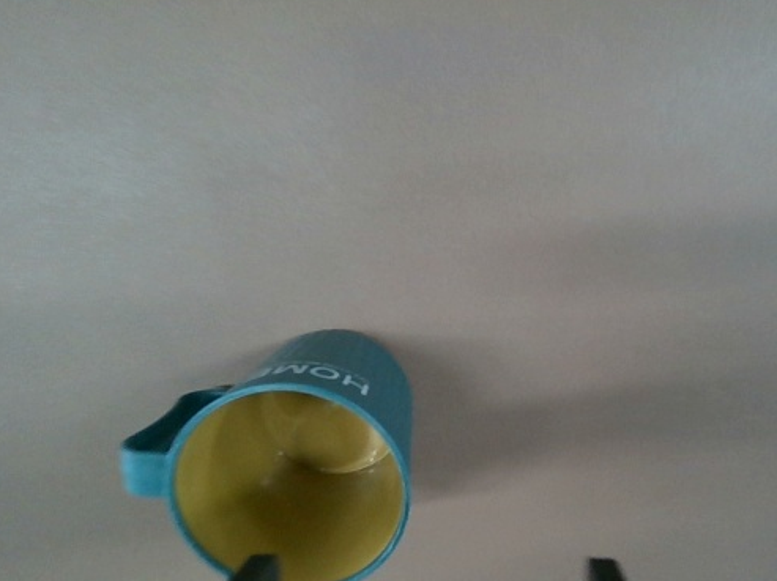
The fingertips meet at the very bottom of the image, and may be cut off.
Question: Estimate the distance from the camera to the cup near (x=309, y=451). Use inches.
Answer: 12.1

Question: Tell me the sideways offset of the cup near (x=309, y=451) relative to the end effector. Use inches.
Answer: left 2.9

